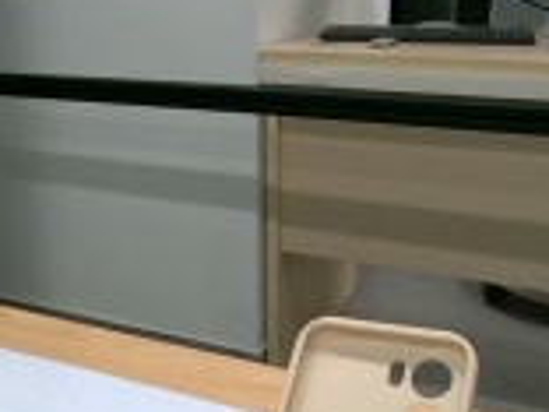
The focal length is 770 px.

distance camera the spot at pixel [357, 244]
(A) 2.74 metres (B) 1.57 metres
(B) 1.57 metres
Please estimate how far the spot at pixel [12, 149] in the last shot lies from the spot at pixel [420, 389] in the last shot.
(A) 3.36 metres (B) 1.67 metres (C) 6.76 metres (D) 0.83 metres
(B) 1.67 metres
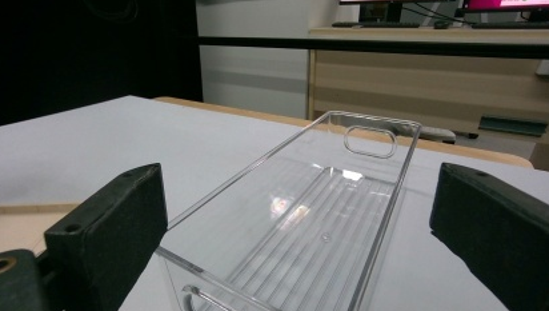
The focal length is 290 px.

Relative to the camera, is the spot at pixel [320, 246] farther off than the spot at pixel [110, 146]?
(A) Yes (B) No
(B) No
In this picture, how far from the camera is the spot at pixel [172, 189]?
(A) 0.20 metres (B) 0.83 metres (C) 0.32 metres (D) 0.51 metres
(C) 0.32 metres
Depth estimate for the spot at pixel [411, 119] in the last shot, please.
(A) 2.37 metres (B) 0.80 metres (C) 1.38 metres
(C) 1.38 metres
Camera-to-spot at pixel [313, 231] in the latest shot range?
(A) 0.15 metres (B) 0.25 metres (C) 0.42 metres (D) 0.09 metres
(B) 0.25 metres
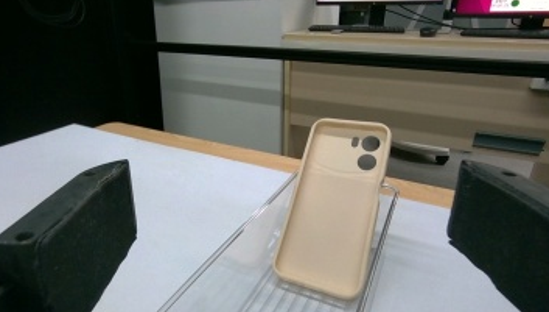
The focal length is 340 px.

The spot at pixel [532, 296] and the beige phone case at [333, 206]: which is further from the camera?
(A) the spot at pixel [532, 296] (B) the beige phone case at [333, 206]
(B) the beige phone case at [333, 206]
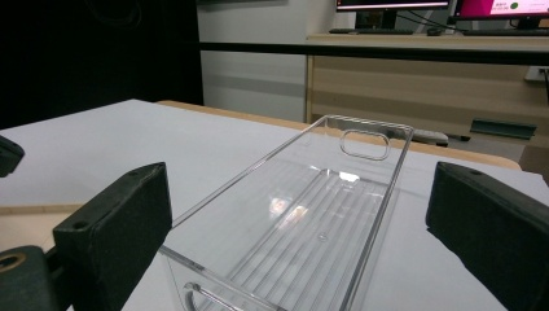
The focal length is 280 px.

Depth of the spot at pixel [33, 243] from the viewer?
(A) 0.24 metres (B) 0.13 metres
(A) 0.24 metres
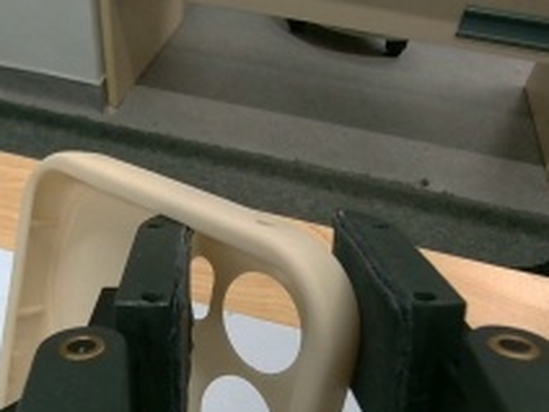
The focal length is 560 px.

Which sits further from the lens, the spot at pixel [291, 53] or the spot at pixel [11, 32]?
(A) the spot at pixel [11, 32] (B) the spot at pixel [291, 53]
(B) the spot at pixel [291, 53]
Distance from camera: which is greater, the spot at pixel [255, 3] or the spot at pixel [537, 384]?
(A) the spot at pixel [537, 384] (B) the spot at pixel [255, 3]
(B) the spot at pixel [255, 3]
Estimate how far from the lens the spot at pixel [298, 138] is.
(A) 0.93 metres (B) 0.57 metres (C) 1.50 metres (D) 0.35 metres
(C) 1.50 metres
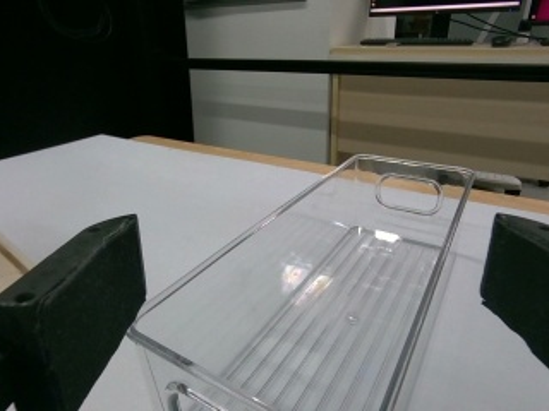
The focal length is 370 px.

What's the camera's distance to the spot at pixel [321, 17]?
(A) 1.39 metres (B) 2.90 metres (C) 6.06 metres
(A) 1.39 metres
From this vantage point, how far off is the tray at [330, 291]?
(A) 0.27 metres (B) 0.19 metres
(A) 0.27 metres
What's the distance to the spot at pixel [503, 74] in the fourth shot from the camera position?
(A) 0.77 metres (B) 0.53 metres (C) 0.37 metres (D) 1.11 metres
(D) 1.11 metres
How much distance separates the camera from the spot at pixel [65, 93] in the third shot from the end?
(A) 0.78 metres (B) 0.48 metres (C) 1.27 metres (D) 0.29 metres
(C) 1.27 metres
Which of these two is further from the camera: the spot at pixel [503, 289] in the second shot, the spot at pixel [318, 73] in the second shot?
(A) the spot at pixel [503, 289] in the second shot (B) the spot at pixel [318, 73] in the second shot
(B) the spot at pixel [318, 73] in the second shot
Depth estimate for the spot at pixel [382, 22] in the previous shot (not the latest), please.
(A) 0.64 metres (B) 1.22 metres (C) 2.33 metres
(B) 1.22 metres
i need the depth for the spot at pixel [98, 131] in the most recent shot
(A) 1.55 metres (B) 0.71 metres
(A) 1.55 metres
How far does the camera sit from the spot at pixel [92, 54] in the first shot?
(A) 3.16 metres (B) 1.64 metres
(B) 1.64 metres
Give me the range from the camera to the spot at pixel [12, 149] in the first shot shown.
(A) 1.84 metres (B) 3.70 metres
(A) 1.84 metres
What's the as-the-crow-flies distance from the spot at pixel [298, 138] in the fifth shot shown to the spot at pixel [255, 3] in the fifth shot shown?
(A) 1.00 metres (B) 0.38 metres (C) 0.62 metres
(B) 0.38 metres
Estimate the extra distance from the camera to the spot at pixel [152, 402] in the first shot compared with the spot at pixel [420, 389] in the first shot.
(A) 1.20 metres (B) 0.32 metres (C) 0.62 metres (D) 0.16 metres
(D) 0.16 metres
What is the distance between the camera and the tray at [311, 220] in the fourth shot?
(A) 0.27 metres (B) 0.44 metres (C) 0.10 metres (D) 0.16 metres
(A) 0.27 metres
